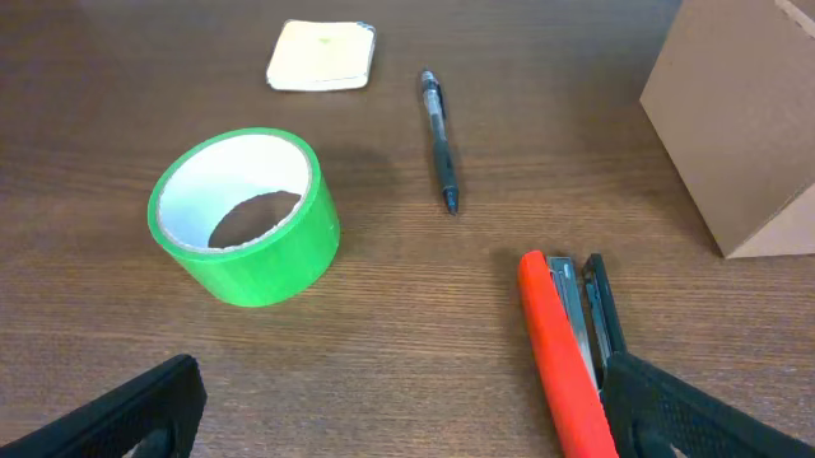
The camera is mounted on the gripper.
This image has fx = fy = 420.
[request] To point directly at the box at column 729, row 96, which way does the arm need to shift in the wrist camera view, upward or downward? Reply in plain English.
[reply] To aim directly at the box, the end effector must shift, in its own camera frame, up.
[request] Does the dark pen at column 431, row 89 appear on the right-hand side relative to the gripper?
[reply] yes
[request] Going by the picture from the wrist, should the gripper shift up or shift down to point at the dark pen? Reply in plain English.
[reply] In this camera frame, the fingers aim at the dark pen once they move up.
